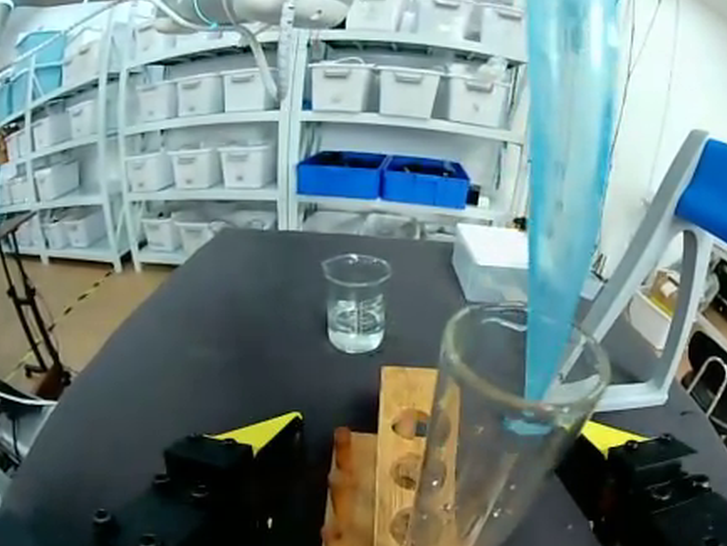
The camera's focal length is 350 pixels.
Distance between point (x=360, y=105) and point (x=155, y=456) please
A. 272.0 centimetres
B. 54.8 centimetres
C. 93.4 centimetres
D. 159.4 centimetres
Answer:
D
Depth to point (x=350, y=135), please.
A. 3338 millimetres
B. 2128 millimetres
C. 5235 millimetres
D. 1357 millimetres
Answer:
B
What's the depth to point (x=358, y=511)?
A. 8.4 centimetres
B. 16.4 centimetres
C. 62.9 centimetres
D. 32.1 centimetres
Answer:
B
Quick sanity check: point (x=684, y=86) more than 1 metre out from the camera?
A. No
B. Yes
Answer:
B
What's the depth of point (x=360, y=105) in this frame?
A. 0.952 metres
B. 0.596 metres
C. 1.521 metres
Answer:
C
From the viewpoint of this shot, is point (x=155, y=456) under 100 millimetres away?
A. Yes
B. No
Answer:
B
